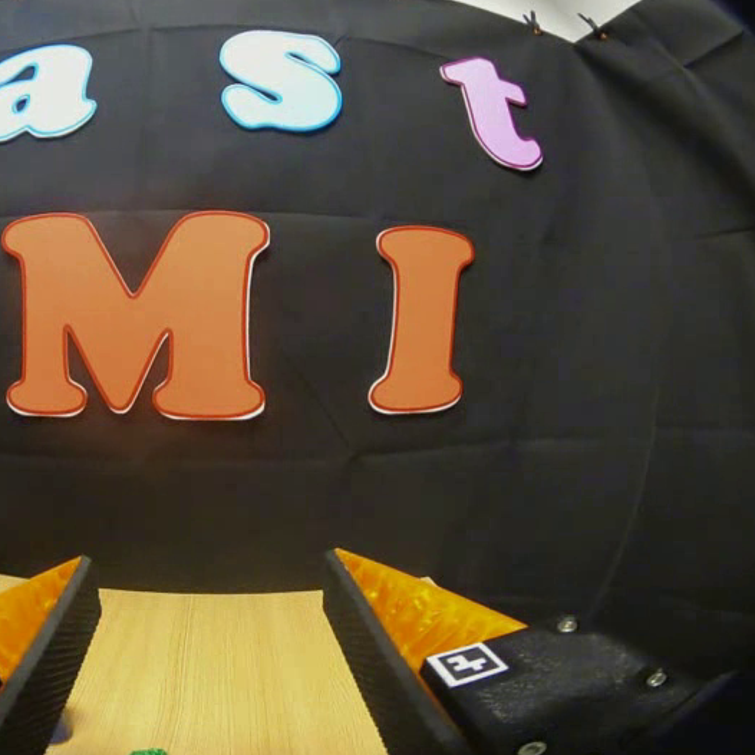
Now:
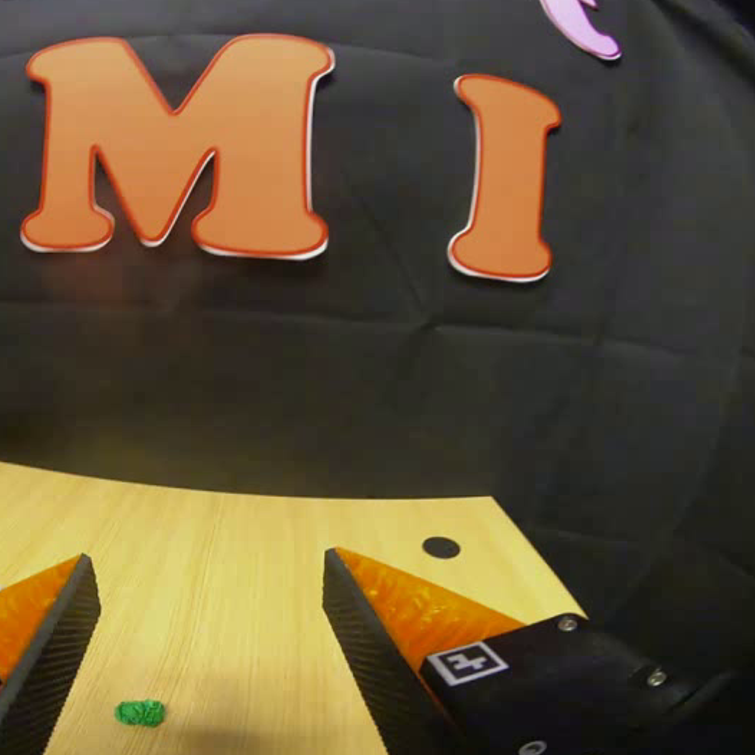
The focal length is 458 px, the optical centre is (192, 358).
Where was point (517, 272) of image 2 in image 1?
[430, 404]
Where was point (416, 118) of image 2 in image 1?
[342, 278]
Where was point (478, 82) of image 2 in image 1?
[398, 235]
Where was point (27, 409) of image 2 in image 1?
[19, 536]
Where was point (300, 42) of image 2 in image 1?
[241, 218]
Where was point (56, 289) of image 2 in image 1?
[40, 443]
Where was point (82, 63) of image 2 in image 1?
[50, 241]
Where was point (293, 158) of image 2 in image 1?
[234, 332]
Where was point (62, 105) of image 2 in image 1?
[35, 283]
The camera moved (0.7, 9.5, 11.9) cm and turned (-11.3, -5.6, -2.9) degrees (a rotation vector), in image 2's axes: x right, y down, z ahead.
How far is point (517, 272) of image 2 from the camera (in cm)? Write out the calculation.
In image 1: (430, 404)
Lens distortion: too large to triangulate
Depth by eye ≈ 44.6 cm
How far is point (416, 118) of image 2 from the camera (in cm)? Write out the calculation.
In image 1: (342, 278)
Lens distortion: too large to triangulate
Depth by eye ≈ 40.8 cm
